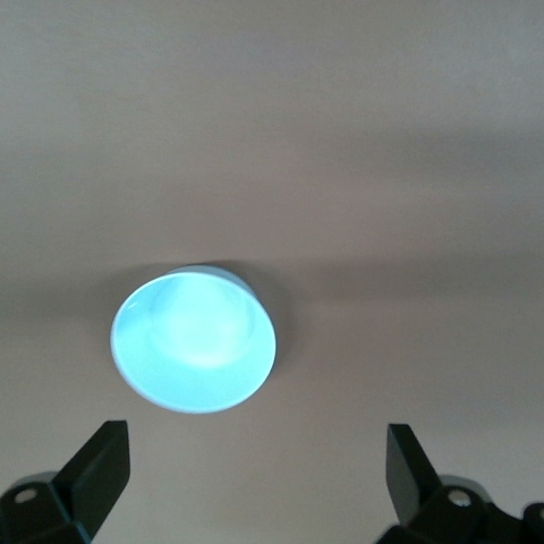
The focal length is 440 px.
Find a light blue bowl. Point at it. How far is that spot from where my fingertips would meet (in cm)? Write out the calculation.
Where the fingertips would meet: pixel (261, 433), depth ≈ 16.4 cm
Light blue bowl: pixel (193, 334), depth ≈ 37.0 cm
Forward = object depth - fingertip depth = 37.0 - 16.4 = 20.6 cm
Right of the fingertips ≈ -7.1 cm
Down from the fingertips ≈ -0.8 cm
Distance = √(forward² + right² + down²) = √(20.6² + (-7.1)² + (-0.8)²) = 21.8 cm
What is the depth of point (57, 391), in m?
0.39
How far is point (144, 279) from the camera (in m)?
0.35
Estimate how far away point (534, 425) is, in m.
0.43
